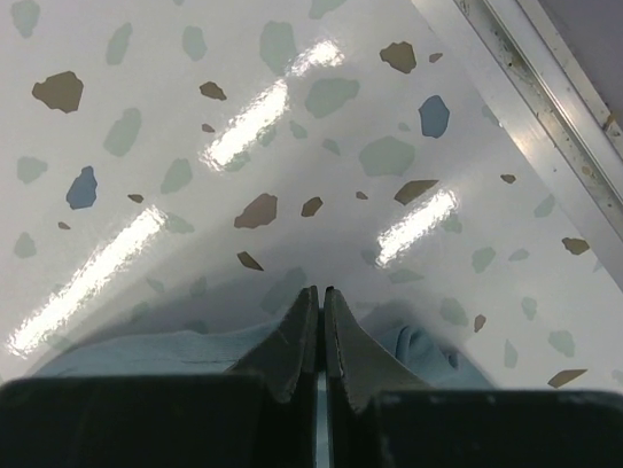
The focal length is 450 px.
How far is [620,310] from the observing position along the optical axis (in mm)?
199

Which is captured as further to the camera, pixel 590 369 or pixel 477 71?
pixel 590 369

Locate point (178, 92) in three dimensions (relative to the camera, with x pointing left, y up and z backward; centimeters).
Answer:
(5.1, 5.5, -17.7)

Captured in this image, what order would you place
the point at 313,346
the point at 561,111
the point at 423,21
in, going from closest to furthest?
the point at 313,346
the point at 423,21
the point at 561,111

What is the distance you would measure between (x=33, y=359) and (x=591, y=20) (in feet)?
0.995

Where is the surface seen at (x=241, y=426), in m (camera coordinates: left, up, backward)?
(0.005, -0.014, -0.033)

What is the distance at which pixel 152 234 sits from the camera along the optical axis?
0.194 m

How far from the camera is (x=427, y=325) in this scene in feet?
0.666

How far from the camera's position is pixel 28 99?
179 millimetres

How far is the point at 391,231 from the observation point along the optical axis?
0.626 feet

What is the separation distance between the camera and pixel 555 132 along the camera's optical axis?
0.202 metres

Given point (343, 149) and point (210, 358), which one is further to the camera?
point (210, 358)

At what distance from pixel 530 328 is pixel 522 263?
3.3 centimetres

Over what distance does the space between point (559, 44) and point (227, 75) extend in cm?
15.5

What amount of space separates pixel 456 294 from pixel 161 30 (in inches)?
6.33

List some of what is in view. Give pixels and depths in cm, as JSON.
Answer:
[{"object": "metal rail", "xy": [546, 112], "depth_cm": 20.0}]

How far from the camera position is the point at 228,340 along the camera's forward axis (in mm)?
206

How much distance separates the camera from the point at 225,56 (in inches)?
6.81
